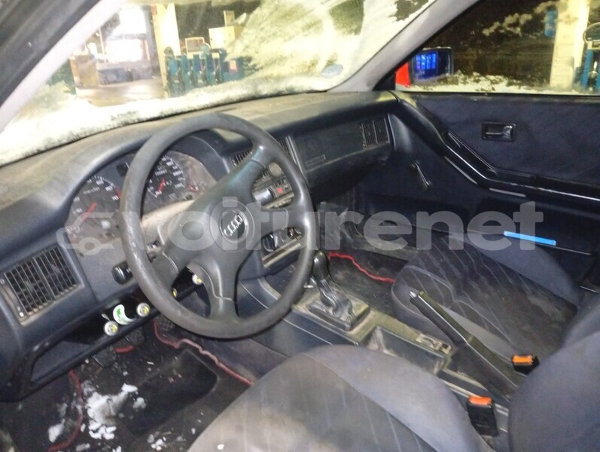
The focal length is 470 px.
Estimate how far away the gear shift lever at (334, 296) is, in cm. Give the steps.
Edge pixels: (314, 257), (362, 317)
Real size ≈ 20.1 cm
Apparent size = √((362 - 314)² + (317 - 257)²) = 77 px
Depth = focal length × real size / apparent size = 470 × 20.1 / 77 = 122.7 cm
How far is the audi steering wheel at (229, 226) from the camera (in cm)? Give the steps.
Edge pixels: (219, 113), (221, 339)
Real size ≈ 39.6 cm
Apparent size = √((221 - 219)² + (339 - 113)²) = 226 px
Depth = focal length × real size / apparent size = 470 × 39.6 / 226 = 82.4 cm
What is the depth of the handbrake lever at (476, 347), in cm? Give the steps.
Edge pixels: (414, 290), (514, 392)
Real size ≈ 30.7 cm
Apparent size = √((514 - 414)² + (392 - 290)²) = 143 px
Depth = focal length × real size / apparent size = 470 × 30.7 / 143 = 100.9 cm
